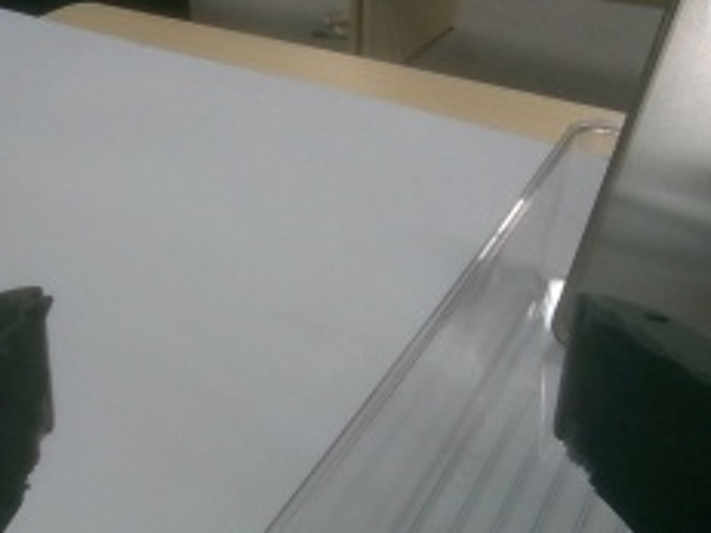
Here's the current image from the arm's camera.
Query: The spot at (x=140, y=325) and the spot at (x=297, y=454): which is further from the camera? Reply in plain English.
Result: Between the spot at (x=140, y=325) and the spot at (x=297, y=454), the one lying at greater depth is the spot at (x=140, y=325).
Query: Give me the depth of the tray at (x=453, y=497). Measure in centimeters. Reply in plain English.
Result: From the lens, the tray at (x=453, y=497) is about 20.9 centimetres away.
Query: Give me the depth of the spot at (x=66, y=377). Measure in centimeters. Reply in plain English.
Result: Along the camera's viewing axis, the spot at (x=66, y=377) is 24.9 centimetres out.
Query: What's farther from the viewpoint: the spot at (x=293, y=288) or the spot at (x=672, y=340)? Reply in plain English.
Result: Between the spot at (x=672, y=340) and the spot at (x=293, y=288), the one that lies farther from the camera is the spot at (x=293, y=288).
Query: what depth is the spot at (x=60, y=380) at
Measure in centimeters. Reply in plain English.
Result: In camera coordinates, the spot at (x=60, y=380) has a depth of 24.8 centimetres.
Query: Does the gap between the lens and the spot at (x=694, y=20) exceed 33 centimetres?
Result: no
